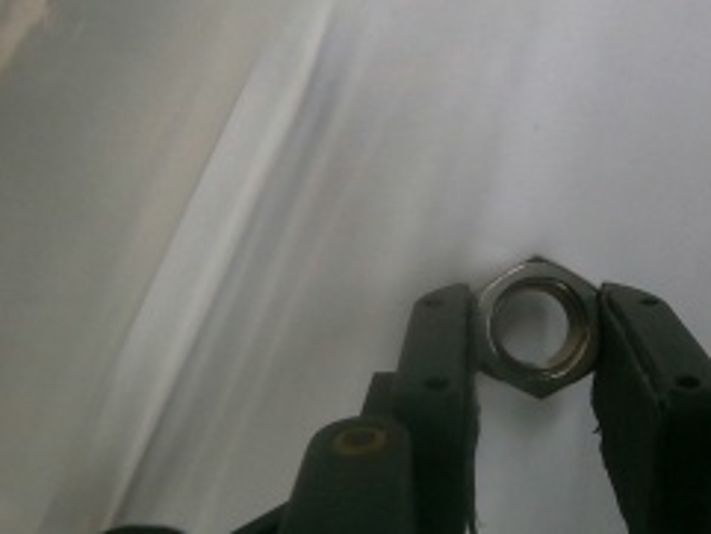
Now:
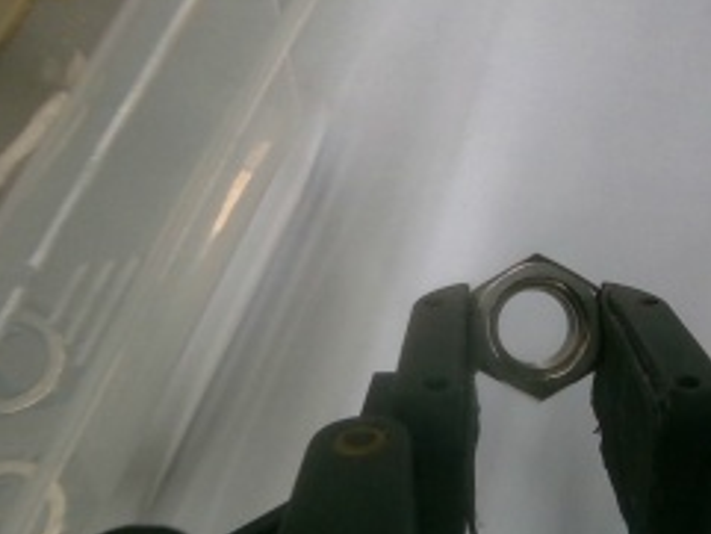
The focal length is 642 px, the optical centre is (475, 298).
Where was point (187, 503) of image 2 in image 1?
out of view
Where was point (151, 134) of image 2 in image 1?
[74, 13]
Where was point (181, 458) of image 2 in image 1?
[138, 489]
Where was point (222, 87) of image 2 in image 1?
out of view
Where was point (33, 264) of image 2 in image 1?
out of view
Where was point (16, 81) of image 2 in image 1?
out of view
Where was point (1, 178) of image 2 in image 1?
out of view
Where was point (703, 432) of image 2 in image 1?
on the gripper
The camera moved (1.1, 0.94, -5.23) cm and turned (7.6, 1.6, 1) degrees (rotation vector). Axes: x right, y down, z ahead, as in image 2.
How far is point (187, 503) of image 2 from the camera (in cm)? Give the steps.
In image 1: out of view, so can't triangulate
Estimated depth: about 15.6 cm
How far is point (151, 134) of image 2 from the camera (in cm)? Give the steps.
In image 1: (74, 13)
Lens distortion: small
With the camera's turn undone = (74, 13) rotated by (-7.6, -1.6, -1) degrees = (64, 113)
Shift in x = 64 - 151 = -87 px
Pixels from centre = 64 - 475 = -411 px
Depth = (focal length * move right - pixels from centre * move ahead) / shift = (642 * 1.1 - (-411) * (-5.23)) / (-87) = (706.2 - 2149.53) / (-87) = -1443.33 / (-87) = 16.6 cm
